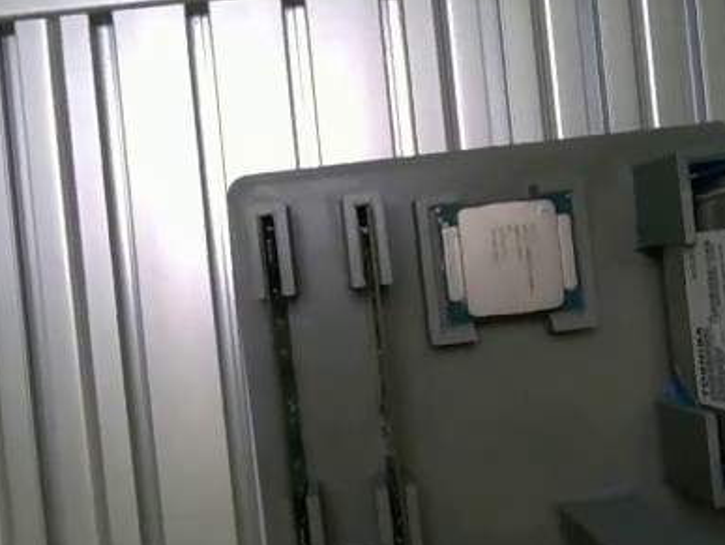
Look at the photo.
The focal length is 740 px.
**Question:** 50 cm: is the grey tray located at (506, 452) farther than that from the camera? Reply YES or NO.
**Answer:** NO

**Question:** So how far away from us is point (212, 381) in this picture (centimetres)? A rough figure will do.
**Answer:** 30 cm

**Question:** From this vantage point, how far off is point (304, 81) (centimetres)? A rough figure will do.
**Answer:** 31 cm

